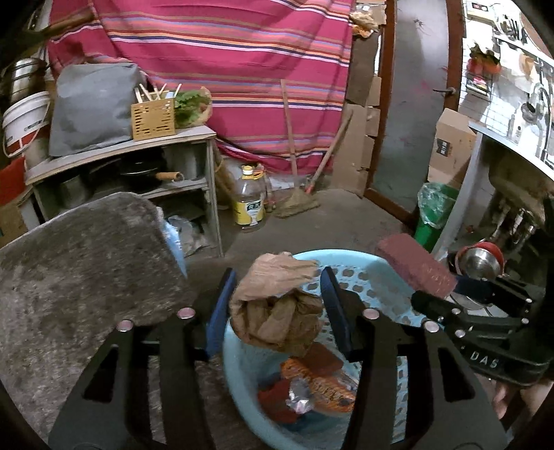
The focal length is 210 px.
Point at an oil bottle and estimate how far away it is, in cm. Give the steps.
Location: (249, 196)
Endpoints: (234, 197), (264, 198)
Span in pixels = √((264 − 234)² + (198 − 197)²) = 30 px
Real span ≈ 15.0 cm
Distance from the camera = focal length × real span / span in pixels = 210 × 15.0 / 30 = 105.0 cm
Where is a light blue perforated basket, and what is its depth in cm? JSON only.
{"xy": [355, 271], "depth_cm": 26.7}
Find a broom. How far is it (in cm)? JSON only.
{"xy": [298, 202], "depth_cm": 131.4}
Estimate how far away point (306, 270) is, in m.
0.107
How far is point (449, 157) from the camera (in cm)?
87.8
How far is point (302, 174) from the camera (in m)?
1.424
